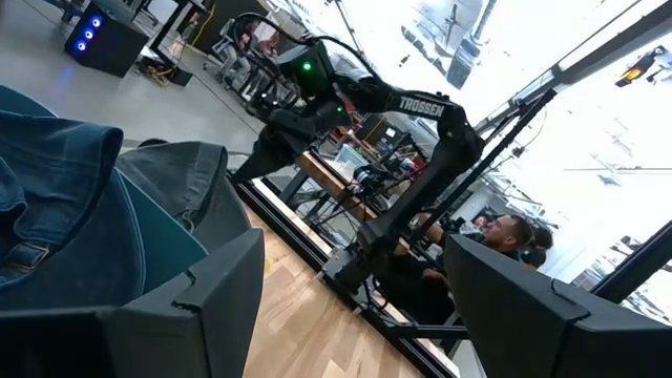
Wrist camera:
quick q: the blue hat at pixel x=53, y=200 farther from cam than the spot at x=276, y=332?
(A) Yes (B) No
(B) No
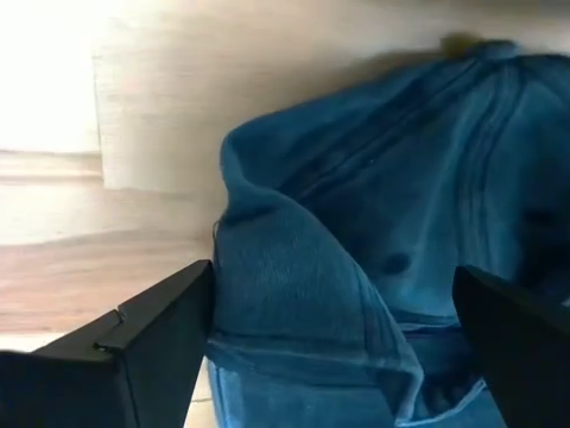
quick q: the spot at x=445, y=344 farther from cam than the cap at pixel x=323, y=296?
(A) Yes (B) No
(A) Yes
